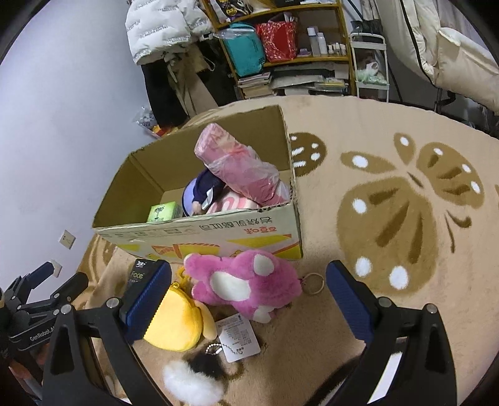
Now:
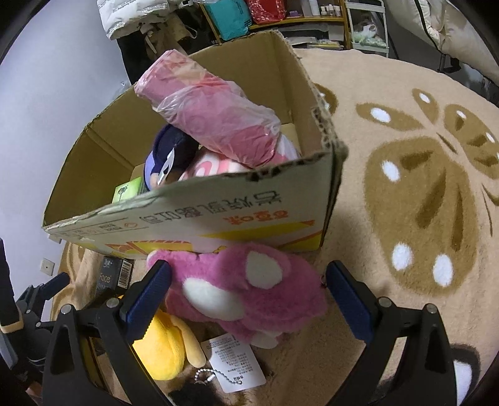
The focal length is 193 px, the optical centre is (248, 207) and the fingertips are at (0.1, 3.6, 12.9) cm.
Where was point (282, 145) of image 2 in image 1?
[279, 189]
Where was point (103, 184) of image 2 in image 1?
[140, 201]
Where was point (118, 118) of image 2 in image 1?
[156, 152]
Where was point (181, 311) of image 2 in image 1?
[203, 297]
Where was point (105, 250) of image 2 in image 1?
[143, 252]
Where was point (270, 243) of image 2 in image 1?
[268, 249]
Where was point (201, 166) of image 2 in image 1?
[226, 200]
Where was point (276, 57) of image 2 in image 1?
[280, 125]
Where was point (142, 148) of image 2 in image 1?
[171, 178]
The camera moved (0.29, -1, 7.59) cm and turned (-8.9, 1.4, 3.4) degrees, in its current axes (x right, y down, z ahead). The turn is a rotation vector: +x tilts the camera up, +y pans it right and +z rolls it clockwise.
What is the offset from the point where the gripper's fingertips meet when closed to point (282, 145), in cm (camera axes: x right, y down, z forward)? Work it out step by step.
In image 1: (279, 189)
Lens distortion: too large to triangulate
Depth by eye ≈ 12.7 cm
Right of the camera ≈ 2.3 cm
Down from the camera ≈ -4.3 cm
From the fingertips = (right, down, depth) - fingertips = (2.3, -4.3, 12.7) - (0.1, 3.6, 12.9) = (2.2, -7.9, -0.2) cm
Between the fingers? no
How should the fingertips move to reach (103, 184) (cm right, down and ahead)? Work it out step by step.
In image 1: (140, 201)
Lens distortion: too large to triangulate
Depth by eye ≈ 19.8 cm
Right of the camera ≈ -19.1 cm
Down from the camera ≈ -3.0 cm
From the fingertips = (right, down, depth) - fingertips = (-19.1, -3.0, 19.8) - (0.1, 3.6, 12.9) = (-19.2, -6.6, 6.9) cm
Between the fingers? no
